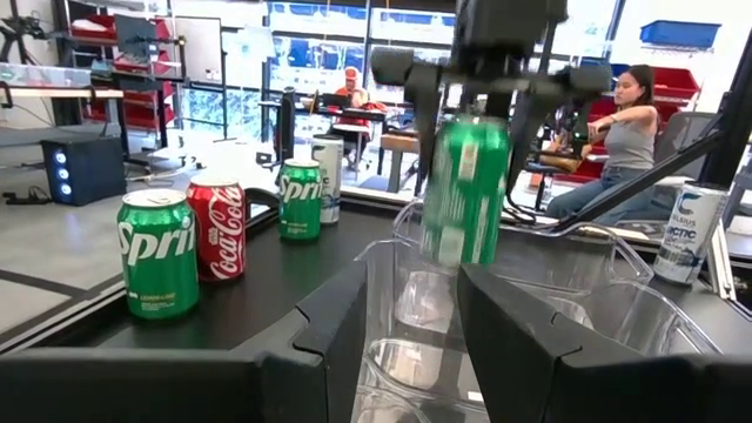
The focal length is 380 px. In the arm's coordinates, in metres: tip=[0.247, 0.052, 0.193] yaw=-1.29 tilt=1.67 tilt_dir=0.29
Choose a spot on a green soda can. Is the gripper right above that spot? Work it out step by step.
Green soda can: pixel (463, 203)
Where the gripper would land: below the picture
Error right in the picture ≈ 0.058 m
Error up in the picture ≈ 0.197 m
Picture right, in the arm's axes = (cos(yaw), sin(yaw)) = (cos(-1.29), sin(-1.29)) = (0.277, -0.961)
Picture up, in the arm's axes = (-sin(yaw), cos(yaw)) = (0.961, 0.277)
Move = error right × picture right + error up × picture up = 0.058 × (0.277, -0.961) + 0.197 × (0.961, 0.277) = (0.205, -0.001) m
Target = tip + move = (0.247, 0.052) + (0.205, -0.001) = (0.452, 0.051) m
Distance to move = √(0.205² + (-0.001)²) = 0.205 m
Lined up (within 0.02 m)? 0.205 ≥ 0.02, so no
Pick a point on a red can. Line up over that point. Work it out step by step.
Red can: pixel (215, 192)
Where the gripper would land: below the picture
Error right in the picture ≈ -0.207 m
Error up in the picture ≈ 0.348 m
Picture right, in the arm's axes = (cos(yaw), sin(yaw)) = (cos(-1.29), sin(-1.29)) = (0.277, -0.961)
Picture up, in the arm's axes = (-sin(yaw), cos(yaw)) = (0.961, 0.277)
Move = error right × picture right + error up × picture up = -0.207 × (0.277, -0.961) + 0.348 × (0.961, 0.277) = (0.277, 0.295) m
Target = tip + move = (0.247, 0.052) + (0.277, 0.295) = (0.524, 0.347) m
Distance to move = √(0.277² + 0.295²) = 0.405 m
Lined up before the move (within 0.02 m)? 0.405 ≥ 0.02, so no
